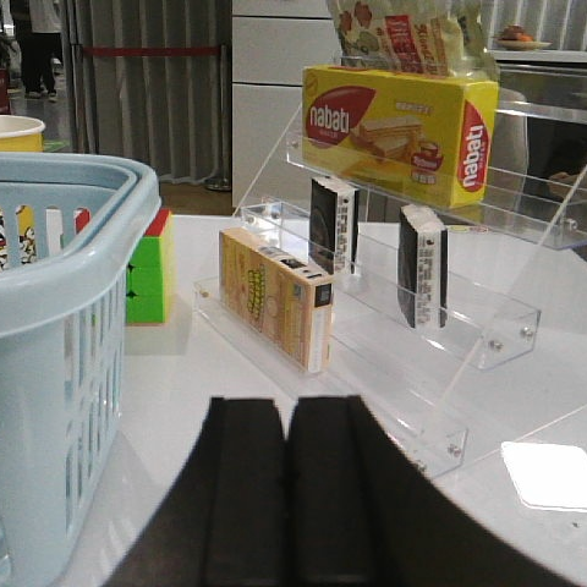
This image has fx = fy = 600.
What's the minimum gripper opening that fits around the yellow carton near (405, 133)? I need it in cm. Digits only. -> 9.3
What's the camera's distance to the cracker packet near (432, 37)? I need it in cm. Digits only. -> 48.3
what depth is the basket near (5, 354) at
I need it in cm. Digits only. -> 22.6
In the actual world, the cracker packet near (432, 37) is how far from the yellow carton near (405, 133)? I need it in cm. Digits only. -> 8.2
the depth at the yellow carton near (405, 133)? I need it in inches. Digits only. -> 18.7
